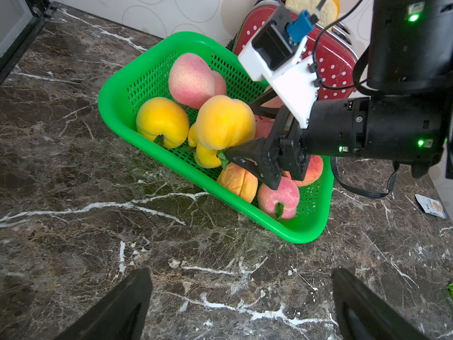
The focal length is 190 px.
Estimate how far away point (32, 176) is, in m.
0.270
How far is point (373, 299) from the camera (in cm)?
7.2
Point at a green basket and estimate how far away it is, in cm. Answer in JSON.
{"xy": [139, 83], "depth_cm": 30.3}
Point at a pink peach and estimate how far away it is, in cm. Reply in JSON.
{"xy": [195, 83], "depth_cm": 29.3}
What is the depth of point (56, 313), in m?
0.224
